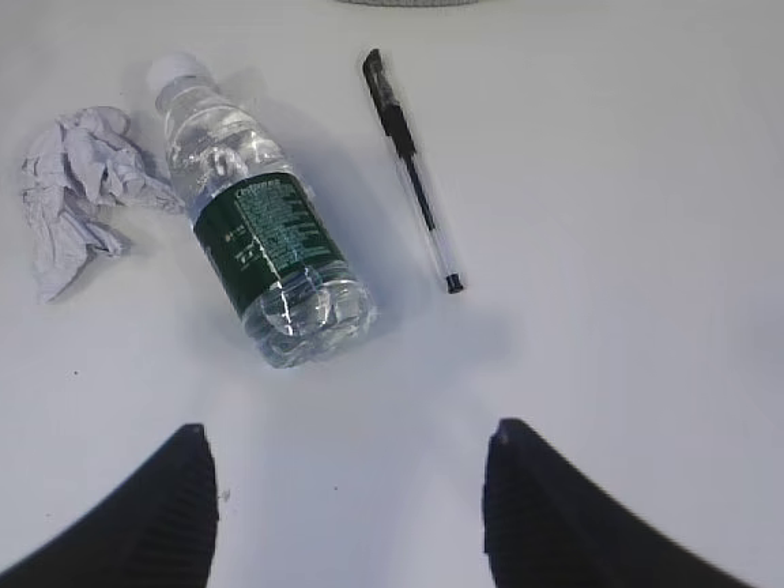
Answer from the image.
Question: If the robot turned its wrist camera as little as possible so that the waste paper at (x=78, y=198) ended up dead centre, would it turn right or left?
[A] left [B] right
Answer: [A] left

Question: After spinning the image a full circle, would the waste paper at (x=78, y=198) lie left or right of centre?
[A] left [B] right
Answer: [A] left

